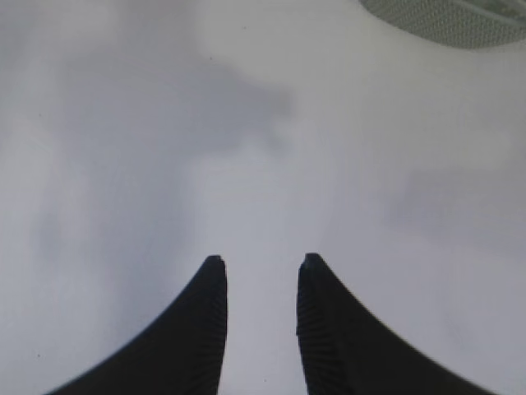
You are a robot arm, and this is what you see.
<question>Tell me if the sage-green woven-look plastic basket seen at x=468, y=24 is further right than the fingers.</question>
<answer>yes</answer>
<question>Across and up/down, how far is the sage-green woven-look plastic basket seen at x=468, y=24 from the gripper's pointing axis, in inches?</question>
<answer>5.8 to the right, then 2.2 up</answer>
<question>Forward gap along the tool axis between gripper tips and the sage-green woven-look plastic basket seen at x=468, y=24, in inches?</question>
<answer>7.7</answer>
